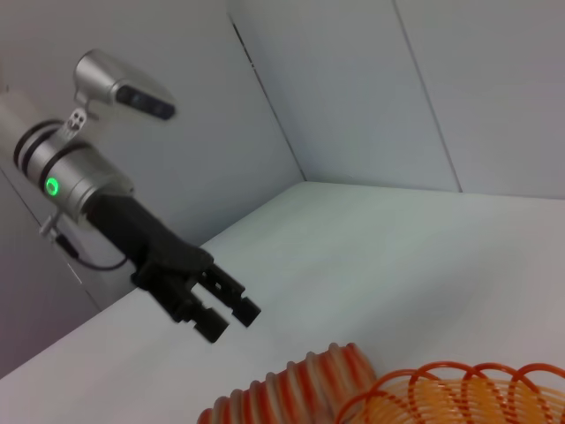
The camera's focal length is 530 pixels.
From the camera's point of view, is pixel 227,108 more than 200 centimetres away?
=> No.
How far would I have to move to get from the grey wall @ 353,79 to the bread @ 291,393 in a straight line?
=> 45.1 centimetres.
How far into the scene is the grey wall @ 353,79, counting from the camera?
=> 71.4 centimetres.
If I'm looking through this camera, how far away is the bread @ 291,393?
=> 40.0 centimetres.
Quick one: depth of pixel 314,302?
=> 57.8 centimetres.
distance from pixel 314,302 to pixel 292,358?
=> 8.7 centimetres.
